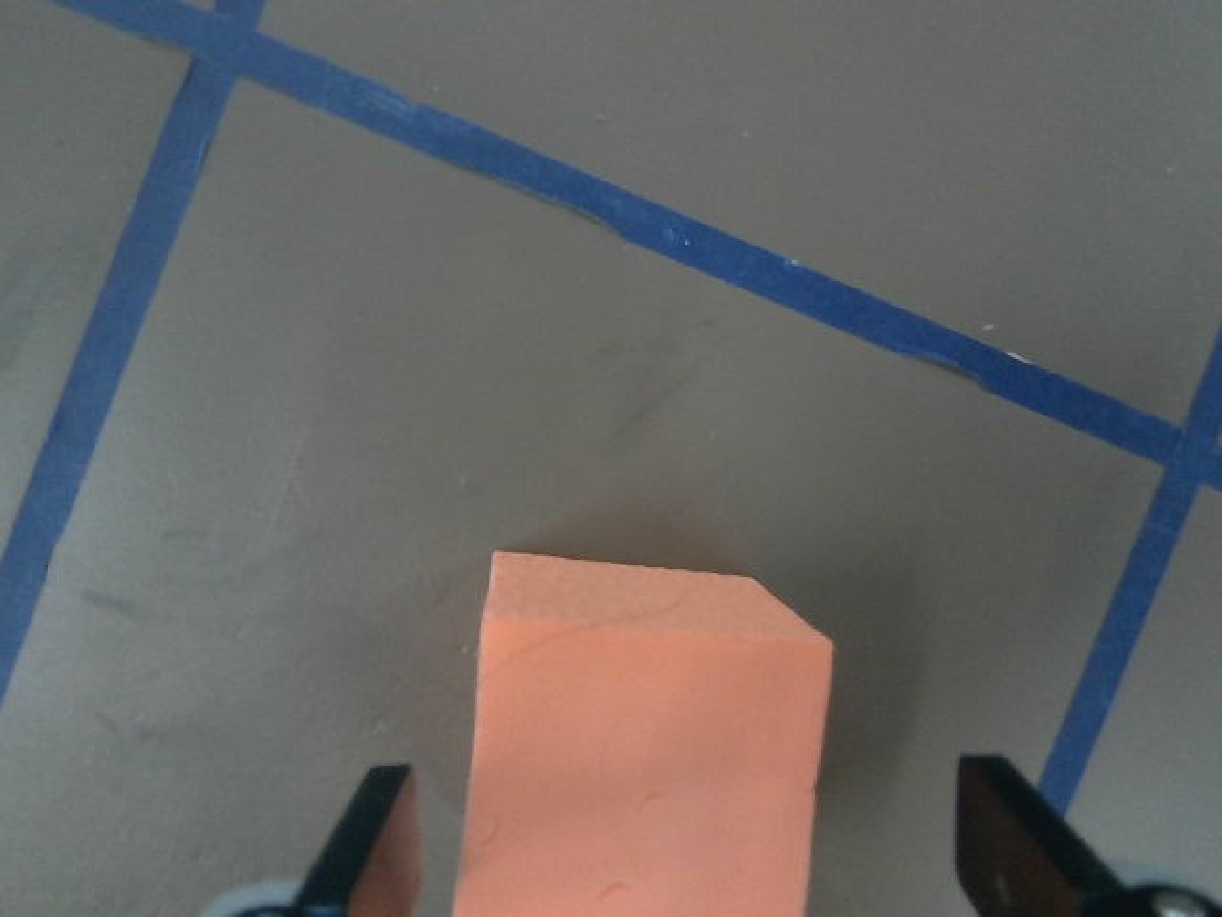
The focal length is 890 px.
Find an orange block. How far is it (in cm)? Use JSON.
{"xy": [652, 705], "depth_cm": 14.1}
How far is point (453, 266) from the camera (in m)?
0.191
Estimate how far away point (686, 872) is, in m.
0.144
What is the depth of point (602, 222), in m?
0.193
